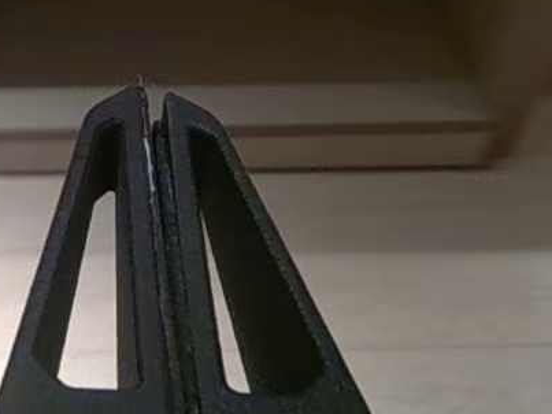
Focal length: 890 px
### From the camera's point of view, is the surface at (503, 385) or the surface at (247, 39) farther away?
the surface at (247, 39)

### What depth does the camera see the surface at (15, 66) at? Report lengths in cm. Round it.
104 cm

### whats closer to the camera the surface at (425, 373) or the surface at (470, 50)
the surface at (425, 373)

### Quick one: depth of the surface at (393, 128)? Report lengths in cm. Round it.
106 cm

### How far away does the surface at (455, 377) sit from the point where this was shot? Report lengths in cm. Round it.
93 cm

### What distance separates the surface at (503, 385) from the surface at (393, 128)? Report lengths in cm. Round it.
30 cm

